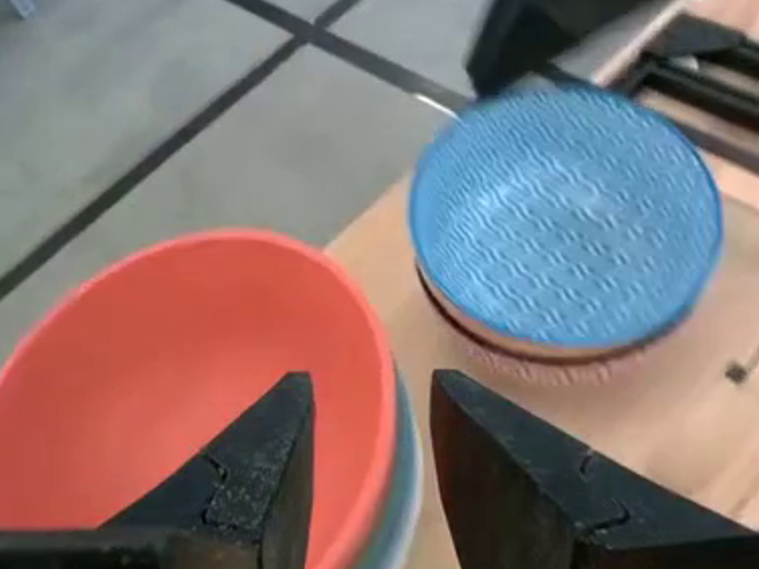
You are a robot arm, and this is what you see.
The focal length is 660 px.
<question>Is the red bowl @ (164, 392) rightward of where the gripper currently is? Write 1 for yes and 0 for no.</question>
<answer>0</answer>
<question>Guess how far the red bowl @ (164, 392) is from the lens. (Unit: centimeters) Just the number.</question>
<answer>27.2</answer>
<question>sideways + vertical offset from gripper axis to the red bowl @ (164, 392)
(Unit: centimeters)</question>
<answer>7.1 to the left, 7.9 down</answer>
